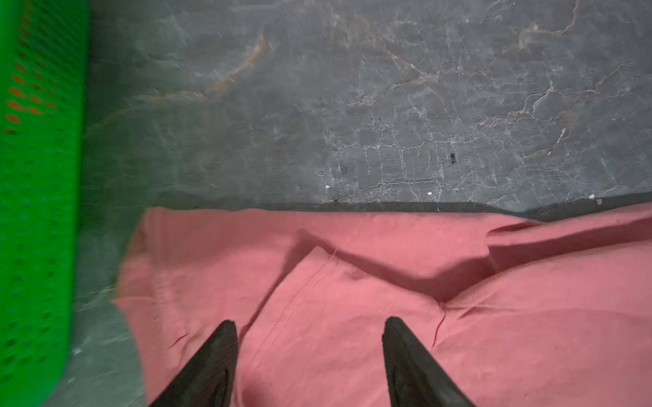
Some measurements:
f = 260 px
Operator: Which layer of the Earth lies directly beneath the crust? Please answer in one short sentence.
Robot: The mantle lies directly beneath the Earth's crust.
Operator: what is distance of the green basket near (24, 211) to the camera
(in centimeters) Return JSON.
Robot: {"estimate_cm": 13.4}
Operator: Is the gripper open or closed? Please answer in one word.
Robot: Open
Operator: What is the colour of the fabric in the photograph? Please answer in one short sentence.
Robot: The fabric is pink.
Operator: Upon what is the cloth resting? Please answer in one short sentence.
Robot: The cloth is resting on a grey surface with fine cracks.
